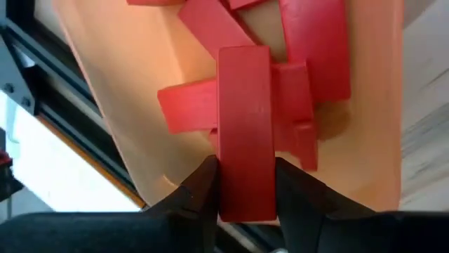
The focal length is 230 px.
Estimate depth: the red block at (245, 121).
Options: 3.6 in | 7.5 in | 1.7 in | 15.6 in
3.6 in
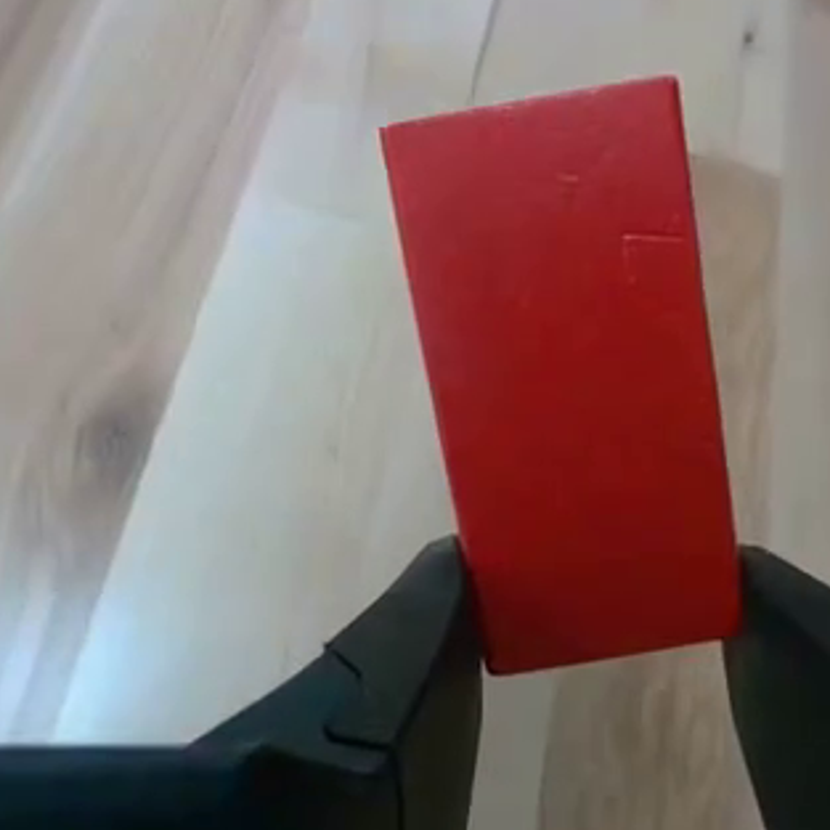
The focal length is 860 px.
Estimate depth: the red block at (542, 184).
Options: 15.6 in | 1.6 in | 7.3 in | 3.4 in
3.4 in
